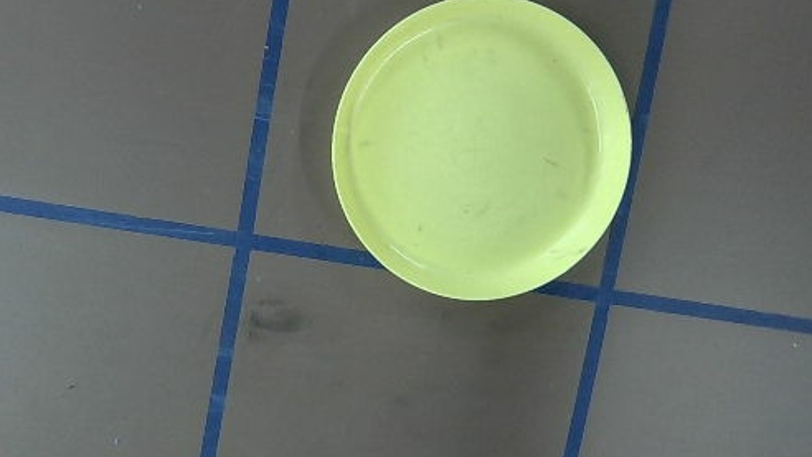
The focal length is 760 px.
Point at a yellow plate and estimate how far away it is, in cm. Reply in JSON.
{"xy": [481, 131], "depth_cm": 47.4}
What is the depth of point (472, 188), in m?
0.478
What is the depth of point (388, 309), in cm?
48.8
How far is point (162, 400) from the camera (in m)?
0.487
